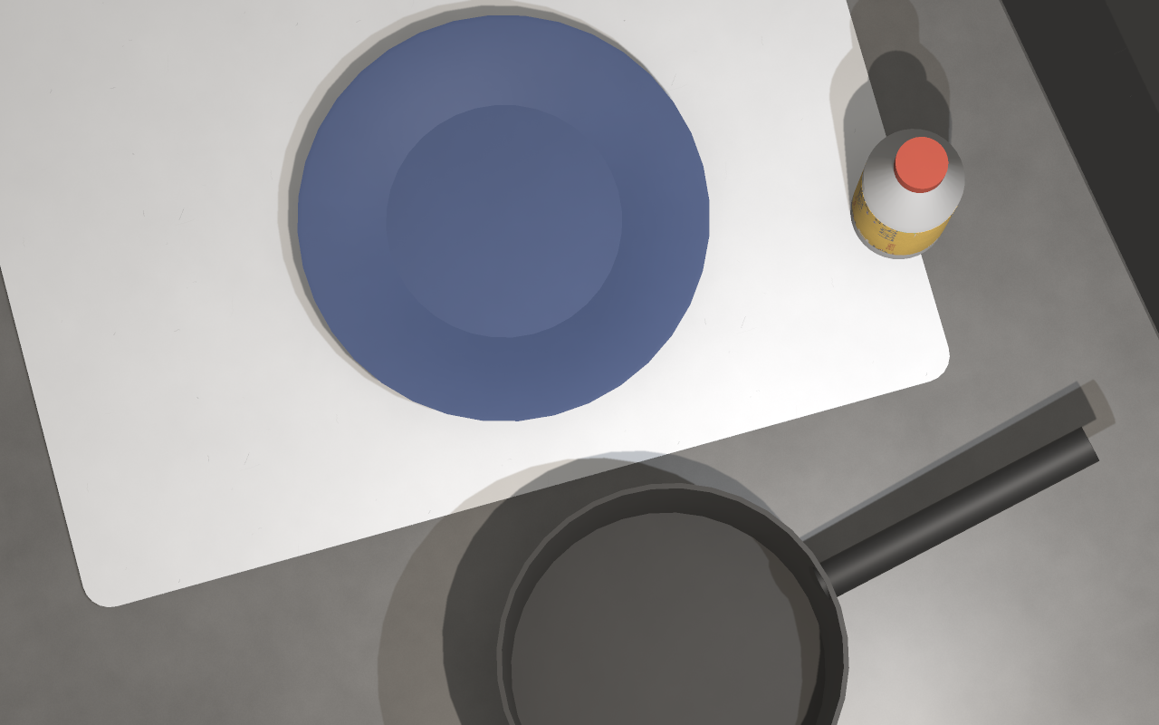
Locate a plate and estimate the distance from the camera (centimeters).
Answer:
(503,217), 215.5 centimeters

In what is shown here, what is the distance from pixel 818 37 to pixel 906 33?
0.054m

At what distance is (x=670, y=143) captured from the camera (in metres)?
2.150

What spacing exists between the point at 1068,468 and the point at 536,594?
0.336 meters

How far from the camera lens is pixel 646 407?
7.030 feet

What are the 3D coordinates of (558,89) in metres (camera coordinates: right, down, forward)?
(-0.013, -0.166, 2.161)

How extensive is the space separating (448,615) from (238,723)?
0.462ft

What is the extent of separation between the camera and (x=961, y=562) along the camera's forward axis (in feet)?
6.992

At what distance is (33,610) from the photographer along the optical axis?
6.982 feet

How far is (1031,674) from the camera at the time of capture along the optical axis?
212.2 centimetres

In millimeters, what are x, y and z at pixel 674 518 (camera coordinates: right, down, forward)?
(57, 94, 2131)

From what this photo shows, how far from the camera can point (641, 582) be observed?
212.6 centimetres

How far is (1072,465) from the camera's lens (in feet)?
6.553

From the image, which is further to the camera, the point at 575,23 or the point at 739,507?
the point at 575,23

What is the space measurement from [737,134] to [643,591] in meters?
0.285

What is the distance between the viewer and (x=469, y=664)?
2123mm
